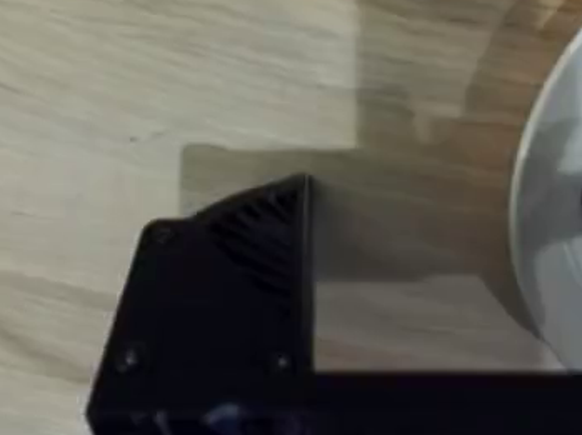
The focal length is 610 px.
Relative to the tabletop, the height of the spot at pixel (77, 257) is 0.0 centimetres.
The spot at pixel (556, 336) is 2.7 centimetres above the tabletop.
